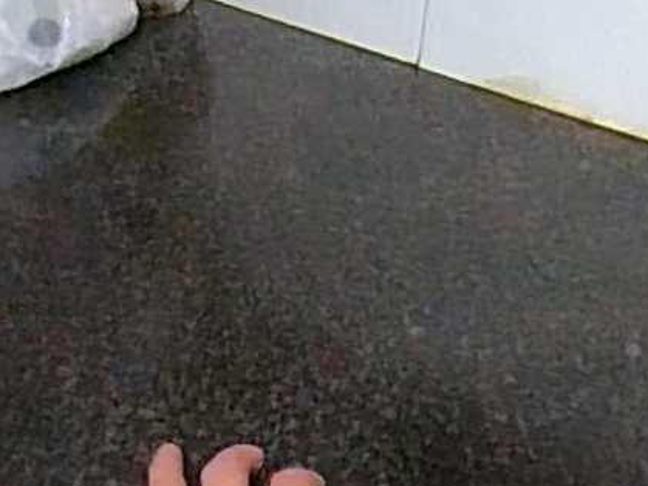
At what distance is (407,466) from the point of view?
0.47 metres

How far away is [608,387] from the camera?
527 mm

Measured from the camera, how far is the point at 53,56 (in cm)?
76.8

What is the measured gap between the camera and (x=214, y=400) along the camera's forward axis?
0.50 meters

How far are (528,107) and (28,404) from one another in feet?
1.57

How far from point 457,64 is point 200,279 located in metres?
0.37

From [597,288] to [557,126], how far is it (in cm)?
21.5

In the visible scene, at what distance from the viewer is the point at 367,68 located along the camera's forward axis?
0.89m

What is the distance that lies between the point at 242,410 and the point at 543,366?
16.4 cm

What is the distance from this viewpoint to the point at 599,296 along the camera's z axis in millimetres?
598

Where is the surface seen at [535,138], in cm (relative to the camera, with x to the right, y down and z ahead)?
(15.9, -7.8, 76.8)

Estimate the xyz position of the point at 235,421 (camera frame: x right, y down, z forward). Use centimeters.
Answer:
(-4.3, 8.6, 48.8)

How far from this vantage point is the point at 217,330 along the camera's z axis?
0.55 m

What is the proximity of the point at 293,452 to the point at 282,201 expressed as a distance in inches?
9.60

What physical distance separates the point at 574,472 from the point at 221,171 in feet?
1.13

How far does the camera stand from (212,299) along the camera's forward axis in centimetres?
57.5

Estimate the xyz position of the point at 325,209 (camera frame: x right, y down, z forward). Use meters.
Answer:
(0.001, -0.021, 0.670)

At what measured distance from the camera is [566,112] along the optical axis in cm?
80.6
